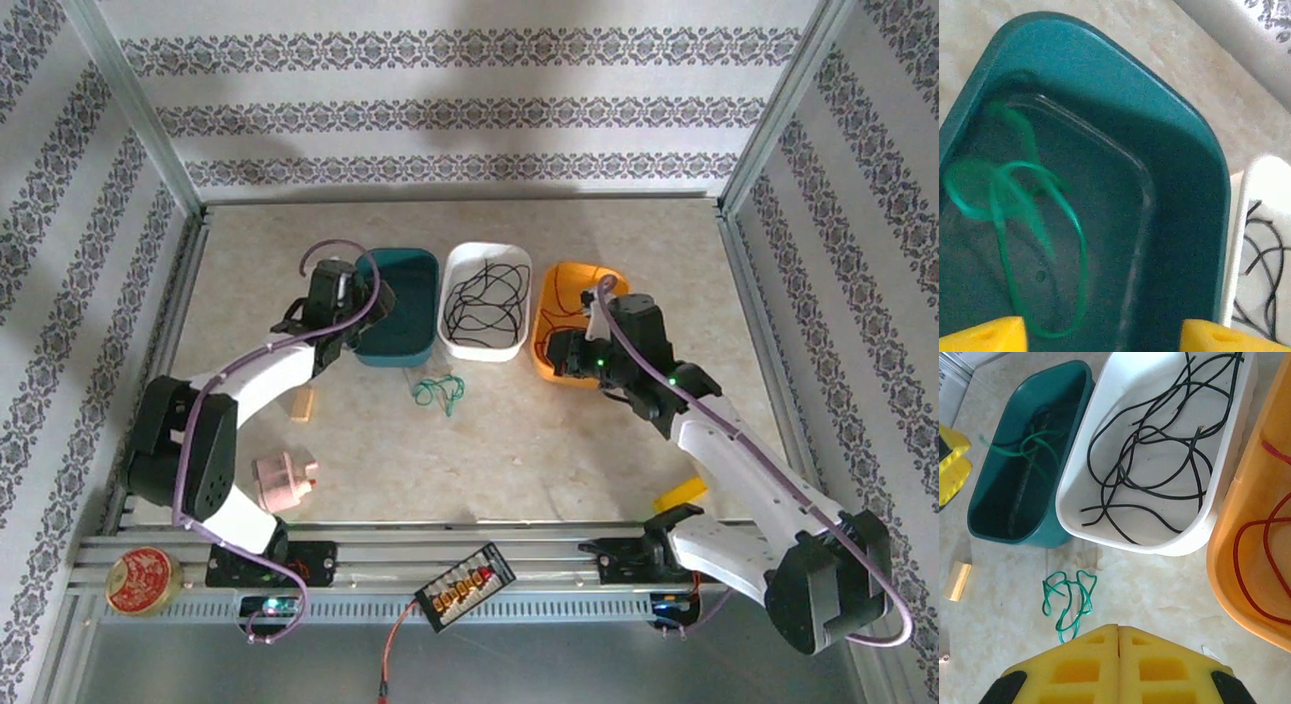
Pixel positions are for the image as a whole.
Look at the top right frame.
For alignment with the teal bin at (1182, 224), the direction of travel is right.
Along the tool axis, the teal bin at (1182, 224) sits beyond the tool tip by 14 centimeters.
